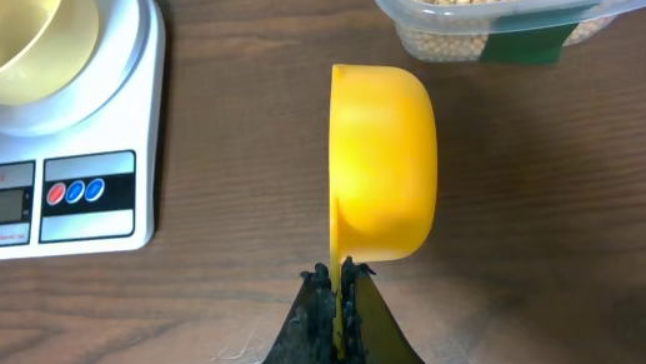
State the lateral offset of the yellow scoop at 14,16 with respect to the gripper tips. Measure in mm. For the yellow scoop at 14,16: 218 mm to the left.
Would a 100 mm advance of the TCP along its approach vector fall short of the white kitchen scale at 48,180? Yes
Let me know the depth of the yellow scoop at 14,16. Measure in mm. Around 279 mm.
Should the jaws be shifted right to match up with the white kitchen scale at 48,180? No
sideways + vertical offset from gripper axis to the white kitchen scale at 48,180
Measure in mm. In the end effector's frame, pointing the fingers straight at the white kitchen scale at 48,180 calls for a shift of 184 mm to the left and 51 mm down.
